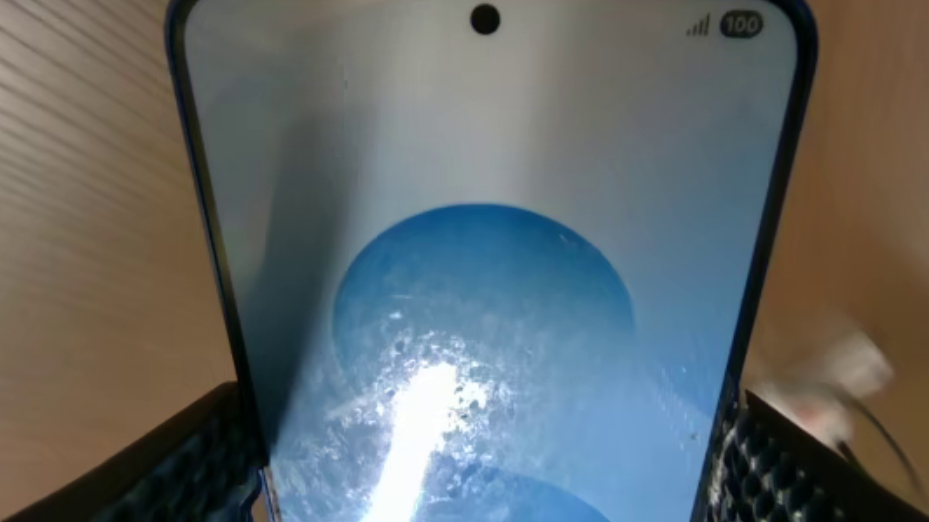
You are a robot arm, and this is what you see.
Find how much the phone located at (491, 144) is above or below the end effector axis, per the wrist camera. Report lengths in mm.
51mm up
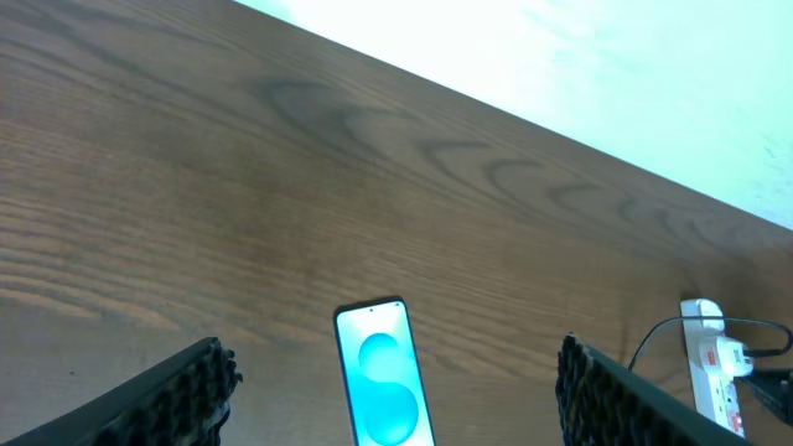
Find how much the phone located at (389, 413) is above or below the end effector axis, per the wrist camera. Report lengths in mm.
250mm down
